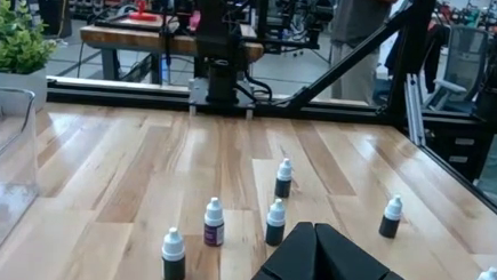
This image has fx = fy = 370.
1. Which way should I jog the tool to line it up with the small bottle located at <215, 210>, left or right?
Hmm, left.
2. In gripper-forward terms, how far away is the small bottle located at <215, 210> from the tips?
That'd be 22.3 centimeters.
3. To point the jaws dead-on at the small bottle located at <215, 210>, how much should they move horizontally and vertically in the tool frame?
The gripper should go 7.7 centimeters to the left and 9.3 centimeters down.
